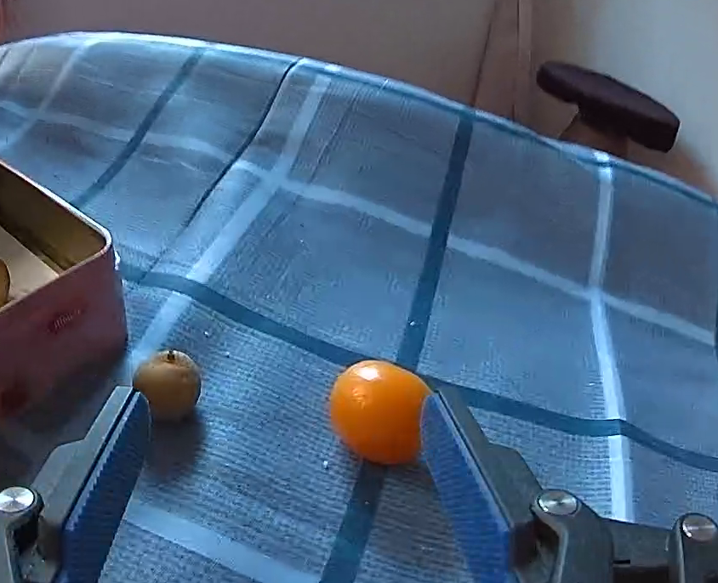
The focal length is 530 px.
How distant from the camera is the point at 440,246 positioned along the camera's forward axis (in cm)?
29.1

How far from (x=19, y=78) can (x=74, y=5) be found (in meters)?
0.782

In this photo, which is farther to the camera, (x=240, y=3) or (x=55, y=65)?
(x=240, y=3)

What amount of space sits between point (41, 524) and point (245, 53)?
36.3 cm

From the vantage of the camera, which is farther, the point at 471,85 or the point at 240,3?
the point at 471,85

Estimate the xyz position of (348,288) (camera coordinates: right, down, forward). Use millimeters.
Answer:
(-5, -1, 257)

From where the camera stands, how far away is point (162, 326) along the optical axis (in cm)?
21.1

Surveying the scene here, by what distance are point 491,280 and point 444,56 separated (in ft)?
6.326

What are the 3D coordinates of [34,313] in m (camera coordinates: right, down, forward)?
(-0.109, 0.009, 0.153)

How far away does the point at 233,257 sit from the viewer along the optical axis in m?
0.250

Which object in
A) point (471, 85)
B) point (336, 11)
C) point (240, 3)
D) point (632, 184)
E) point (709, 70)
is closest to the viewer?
point (632, 184)

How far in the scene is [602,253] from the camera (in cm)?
30.1

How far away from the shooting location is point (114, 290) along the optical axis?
7.29 inches

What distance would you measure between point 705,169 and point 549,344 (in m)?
2.228

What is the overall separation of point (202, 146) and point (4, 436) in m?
0.217

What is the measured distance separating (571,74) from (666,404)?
6.285 ft

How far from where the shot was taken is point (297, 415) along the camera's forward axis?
0.195 meters

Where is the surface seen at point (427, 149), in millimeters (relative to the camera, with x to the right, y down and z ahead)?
(45, -89, 321)

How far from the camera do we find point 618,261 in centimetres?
30.0

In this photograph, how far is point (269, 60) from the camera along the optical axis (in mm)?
350

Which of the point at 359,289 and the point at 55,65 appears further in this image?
the point at 55,65

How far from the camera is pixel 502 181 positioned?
12.47 inches

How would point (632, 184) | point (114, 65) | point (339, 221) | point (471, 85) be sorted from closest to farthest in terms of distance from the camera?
point (339, 221) < point (632, 184) < point (114, 65) < point (471, 85)
